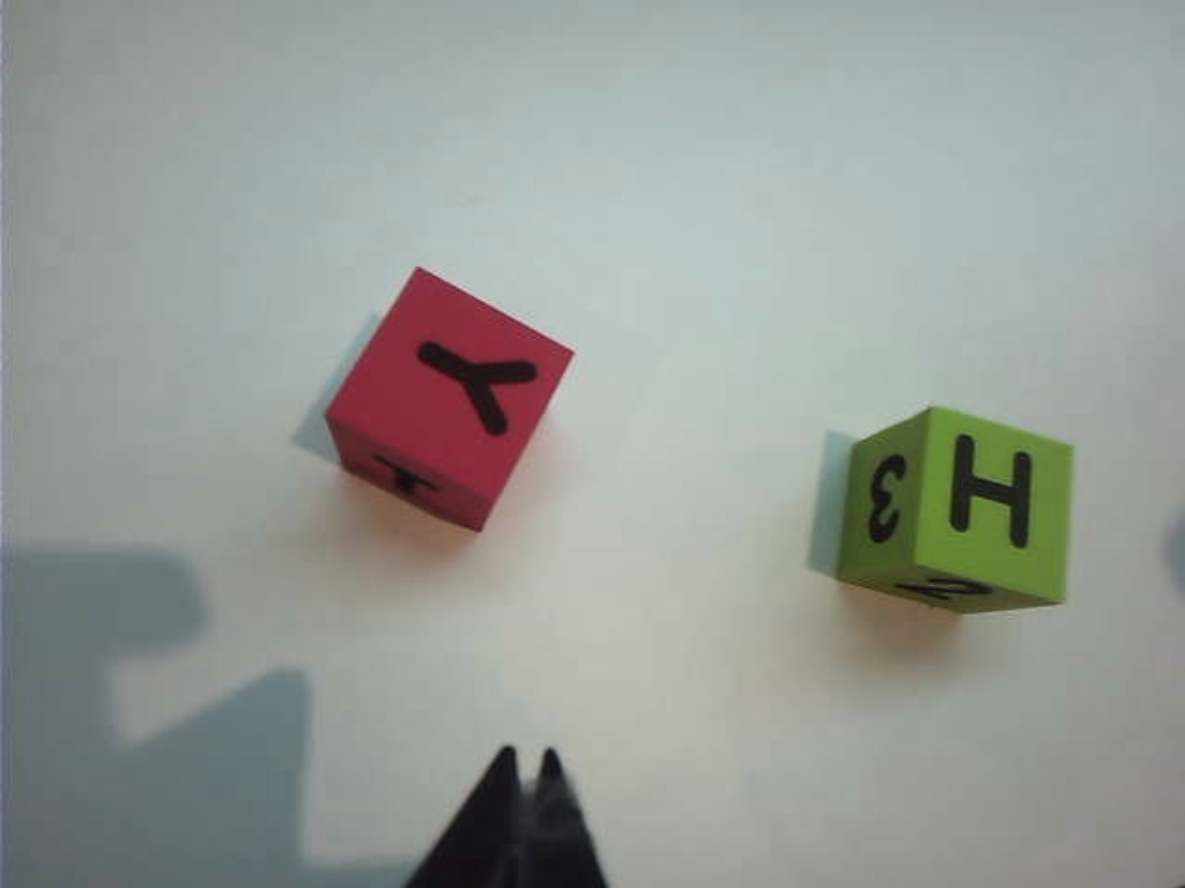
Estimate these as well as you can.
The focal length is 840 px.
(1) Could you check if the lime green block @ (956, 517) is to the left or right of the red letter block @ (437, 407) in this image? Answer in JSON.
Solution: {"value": "right"}
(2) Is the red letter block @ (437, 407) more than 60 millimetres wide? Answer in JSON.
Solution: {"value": false}
